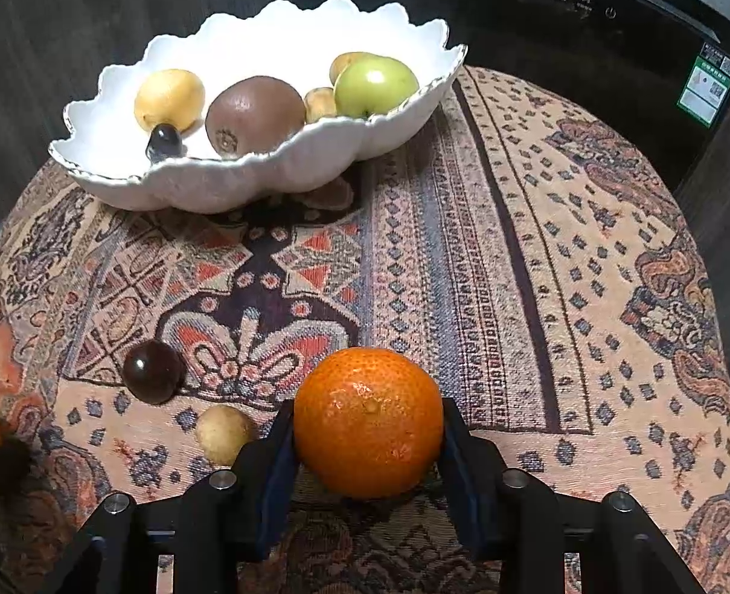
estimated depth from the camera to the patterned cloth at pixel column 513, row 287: 17.4 cm
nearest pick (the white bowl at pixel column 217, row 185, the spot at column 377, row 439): The spot at column 377, row 439
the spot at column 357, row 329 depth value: 16.5 cm
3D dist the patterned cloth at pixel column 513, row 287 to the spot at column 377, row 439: 11.6 cm
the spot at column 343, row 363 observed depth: 10.4 cm
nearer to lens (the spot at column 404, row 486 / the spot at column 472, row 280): The spot at column 404, row 486
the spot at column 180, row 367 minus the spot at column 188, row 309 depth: -2.3 cm
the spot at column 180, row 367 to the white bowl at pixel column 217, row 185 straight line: 8.1 cm
